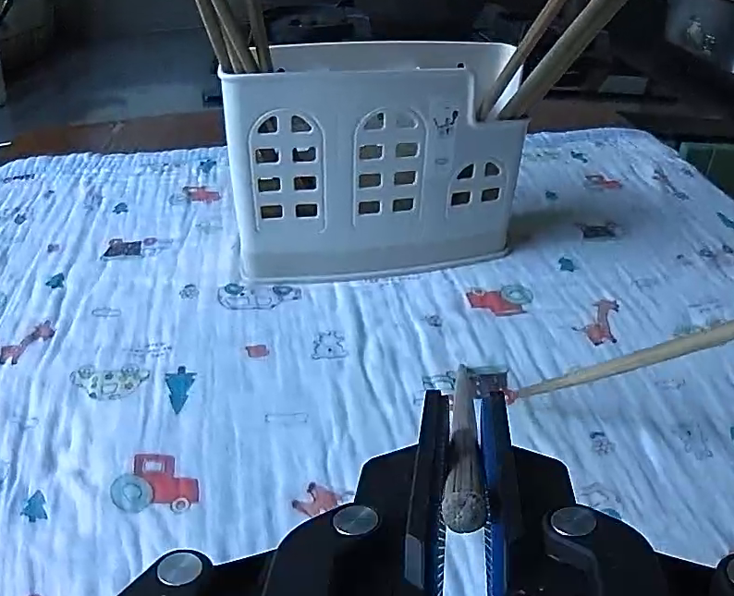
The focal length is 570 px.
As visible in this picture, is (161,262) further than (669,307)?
Yes

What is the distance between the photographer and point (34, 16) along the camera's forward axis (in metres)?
0.812

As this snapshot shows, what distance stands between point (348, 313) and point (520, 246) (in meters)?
0.150

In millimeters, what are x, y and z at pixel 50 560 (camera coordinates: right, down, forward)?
(-154, 122, 218)

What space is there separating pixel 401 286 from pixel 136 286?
0.186m

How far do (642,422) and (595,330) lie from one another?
0.077m

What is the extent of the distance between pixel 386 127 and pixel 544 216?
191 mm

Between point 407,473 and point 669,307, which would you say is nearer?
point 407,473

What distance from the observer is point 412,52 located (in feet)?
1.176

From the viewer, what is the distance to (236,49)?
28.1 centimetres

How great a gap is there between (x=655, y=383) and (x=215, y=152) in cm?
44.3

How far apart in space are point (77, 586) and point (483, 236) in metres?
0.334

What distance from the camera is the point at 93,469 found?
260 millimetres

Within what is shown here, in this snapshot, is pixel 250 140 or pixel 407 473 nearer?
pixel 407 473

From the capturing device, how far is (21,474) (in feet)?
0.829

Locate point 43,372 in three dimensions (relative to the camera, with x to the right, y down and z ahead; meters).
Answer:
(-0.201, 0.047, 0.309)

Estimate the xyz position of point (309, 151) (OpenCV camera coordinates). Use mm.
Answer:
(-36, -86, 330)

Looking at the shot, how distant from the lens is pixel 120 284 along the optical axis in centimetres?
37.8

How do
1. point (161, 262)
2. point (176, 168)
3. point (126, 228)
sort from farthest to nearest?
point (176, 168) > point (126, 228) > point (161, 262)

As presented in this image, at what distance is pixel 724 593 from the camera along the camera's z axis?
59 millimetres

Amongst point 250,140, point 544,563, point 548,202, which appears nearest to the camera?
point 544,563

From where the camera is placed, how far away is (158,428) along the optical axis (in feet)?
0.931

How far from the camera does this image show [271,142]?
1.059ft
